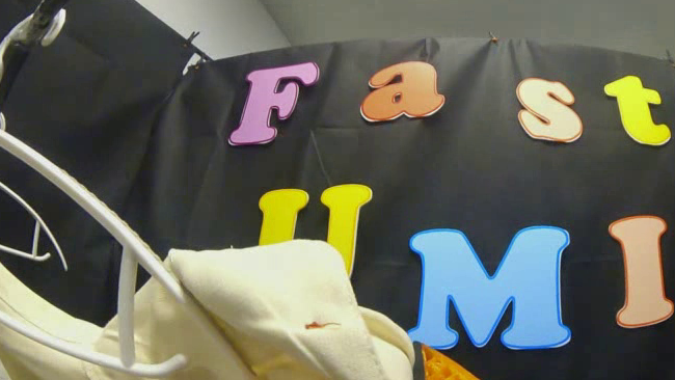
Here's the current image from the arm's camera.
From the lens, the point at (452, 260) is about 660 millimetres away.
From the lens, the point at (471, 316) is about 599 millimetres away.
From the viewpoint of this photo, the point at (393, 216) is 743 millimetres away.
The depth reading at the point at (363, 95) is 915 millimetres.
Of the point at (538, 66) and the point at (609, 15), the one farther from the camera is the point at (609, 15).
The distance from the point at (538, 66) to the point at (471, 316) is 829 millimetres.
